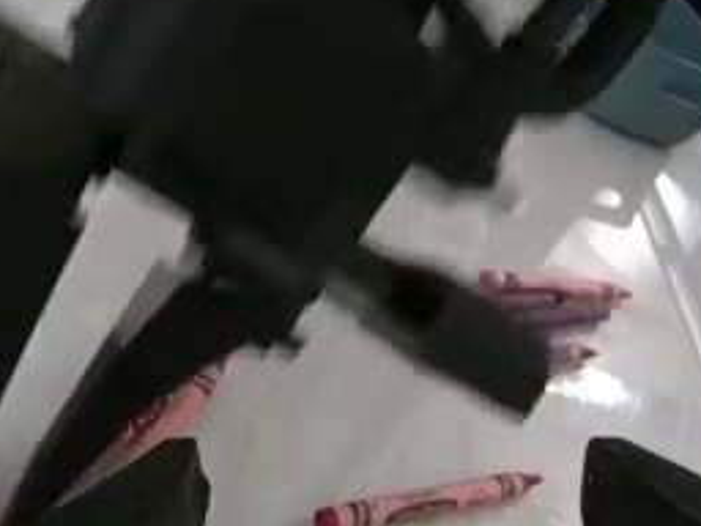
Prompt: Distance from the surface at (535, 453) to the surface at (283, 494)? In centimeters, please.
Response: Taking depth into account, the surface at (283, 494) and the surface at (535, 453) are 11.7 centimeters apart.

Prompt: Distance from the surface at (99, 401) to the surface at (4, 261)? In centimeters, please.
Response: Taking depth into account, the surface at (4, 261) and the surface at (99, 401) are 4.3 centimeters apart.

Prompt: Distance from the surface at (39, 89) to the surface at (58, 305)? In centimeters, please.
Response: Taking depth into account, the surface at (58, 305) and the surface at (39, 89) are 12.9 centimeters apart.

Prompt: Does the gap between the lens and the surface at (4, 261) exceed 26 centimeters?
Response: no

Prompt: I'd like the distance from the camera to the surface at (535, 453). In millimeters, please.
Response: Along the camera's viewing axis, the surface at (535, 453) is 338 millimeters out.

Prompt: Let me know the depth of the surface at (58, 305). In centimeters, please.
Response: The camera sees the surface at (58, 305) at a depth of 27.6 centimeters.

